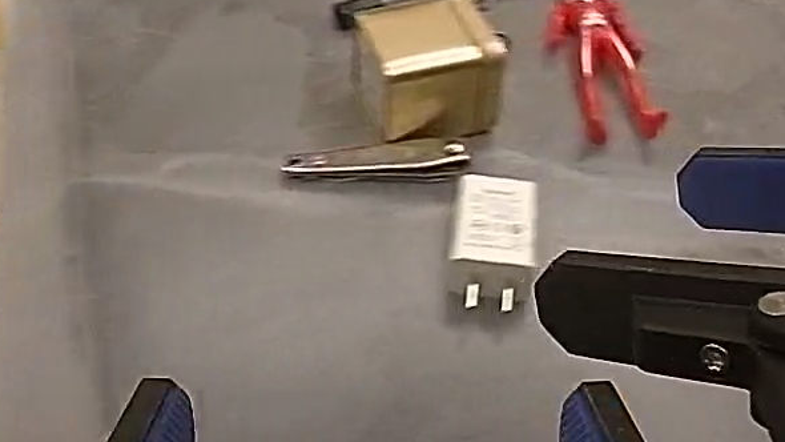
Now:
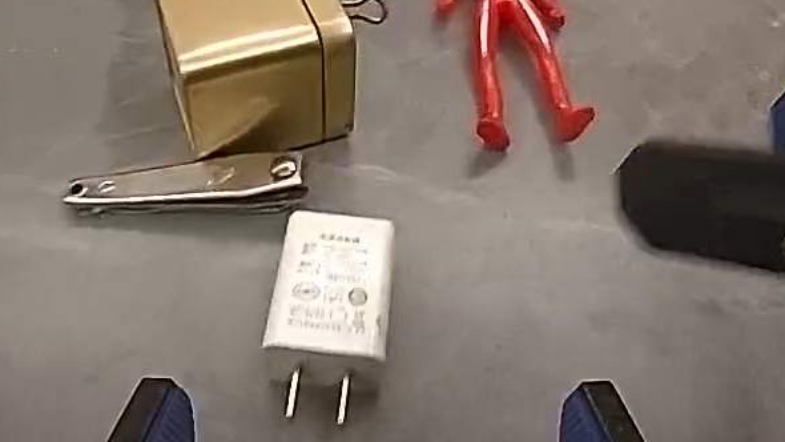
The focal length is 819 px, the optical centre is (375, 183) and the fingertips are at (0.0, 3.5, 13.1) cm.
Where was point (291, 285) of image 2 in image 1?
[467, 221]
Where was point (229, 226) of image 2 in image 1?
[411, 189]
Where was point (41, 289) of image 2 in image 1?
[267, 234]
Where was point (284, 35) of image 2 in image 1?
[458, 52]
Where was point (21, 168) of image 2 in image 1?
[239, 148]
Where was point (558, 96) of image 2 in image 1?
[641, 106]
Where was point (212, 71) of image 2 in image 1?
[407, 75]
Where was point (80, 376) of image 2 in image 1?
[305, 291]
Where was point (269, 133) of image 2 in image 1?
[437, 125]
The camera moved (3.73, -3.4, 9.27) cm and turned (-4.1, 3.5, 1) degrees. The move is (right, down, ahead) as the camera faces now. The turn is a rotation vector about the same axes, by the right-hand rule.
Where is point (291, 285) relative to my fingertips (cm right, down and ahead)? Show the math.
Match in image 1: (467, 221)
Lens distortion: small
Without the rotation = (467, 221) rotated by (4.1, -3.5, -1) degrees = (417, 161)
Parallax in x = 417 - 291 = 126 px
Pixels from centre = 417 - 375 = 42 px
Depth = (focal length * move right - pixels from centre * move ahead) / parallax = (819 * 3.73 - 42 * 9.27) / 126 = (3054.87 - 389.34) / 126 = 2665.53 / 126 = 21.2 cm
Right of the camera = (x - centre x) * depth / focal length = (291 - 375) * 21.2 / 819 = -2.2 cm
Down from the camera = (y - centre y) * depth / focal length = (285 - 183) * 21.2 / 819 = 2.6 cm
Offset = (right, down, depth) - fingertips = (-2.2, 2.6, 21.2) - (0.0, 3.5, 13.1) = (-2.2, -0.9, 8.1) cm
If I closed now, would that point be between the fingertips? no
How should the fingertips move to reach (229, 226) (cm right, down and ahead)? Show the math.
Match in image 1: (411, 189)
Lens distortion: small
Without the rotation = (411, 189) rotated by (4.1, -3.5, -1) degrees = (361, 130)
Parallax in x = 361 - 229 = 132 px
Pixels from centre = 361 - 375 = -14 px
Depth = (focal length * move right - pixels from centre * move ahead) / parallax = (819 * 3.73 - (-14) * 9.27) / 132 = (3054.87 - (-129.78)) / 132 = 3184.65 / 132 = 24.1 cm
Right of the camera = (x - centre x) * depth / focal length = (229 - 375) * 24.1 / 819 = -4.3 cm
Down from the camera = (y - centre y) * depth / focal length = (226 - 183) * 24.1 / 819 = 1.3 cm
Offset = (right, down, depth) - fingertips = (-4.3, 1.3, 24.1) - (0.0, 3.5, 13.1) = (-4.3, -2.2, 11.0) cm
If I closed now, would that point be between the fingertips? no
